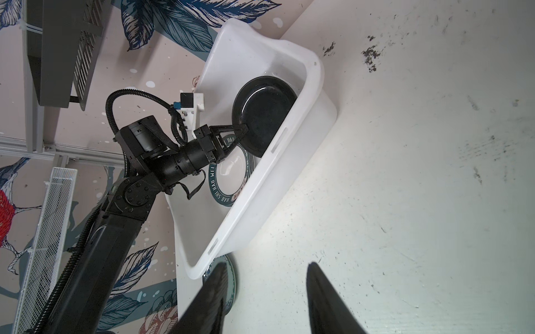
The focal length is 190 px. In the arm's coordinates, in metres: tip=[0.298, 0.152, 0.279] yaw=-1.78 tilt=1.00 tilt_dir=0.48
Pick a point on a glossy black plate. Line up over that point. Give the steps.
Glossy black plate: at (266, 98)
Where the gripper would land: (391, 231)
Error right in the picture ≈ -0.175 m
Error up in the picture ≈ 0.247 m
Picture right, in the arm's axes = (cos(yaw), sin(yaw)) = (cos(-1.78), sin(-1.78)) = (-0.208, -0.978)
Picture up, in the arm's axes = (-sin(yaw), cos(yaw)) = (0.978, -0.208)
Move = error right · picture right + error up · picture up = -0.175 · (-0.208, -0.978) + 0.247 · (0.978, -0.208) = (0.278, 0.120) m
Goal = tip + move = (0.298, 0.152) + (0.278, 0.120) = (0.576, 0.272) m
Length of the move = √(0.278² + 0.120²) = 0.303 m
Lined up already (within 0.02 m)? 0.303 ≥ 0.02, so no
